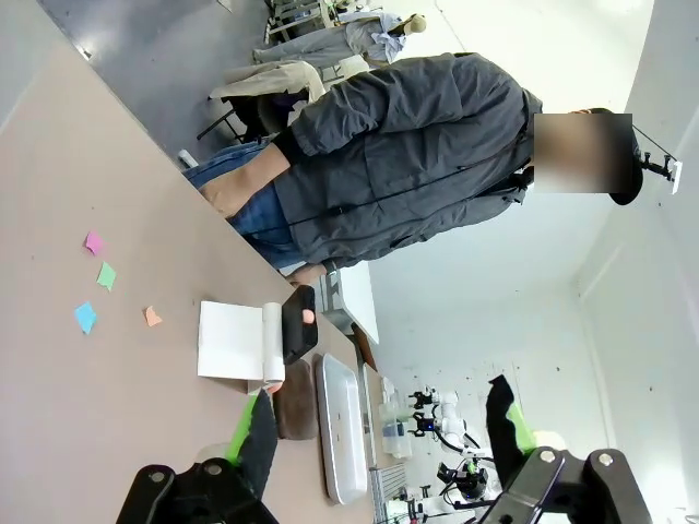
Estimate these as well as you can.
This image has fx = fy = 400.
Of the table at [66, 414] and the scraps at [106, 275], the one nearer the lens is the table.
Looking at point [458, 217] and point [464, 379], the camera sits closer to point [458, 217].
In the depth comparison of point [240, 501] and point [492, 335], the closer one is point [240, 501].
The picture puts point [228, 121] at a depth of 226.4 cm.
Between point [513, 51] and point [304, 481], the lens is nearest to point [304, 481].
The segment joining point [240, 501] and the table at [66, 414] has a length of 27.6 cm.
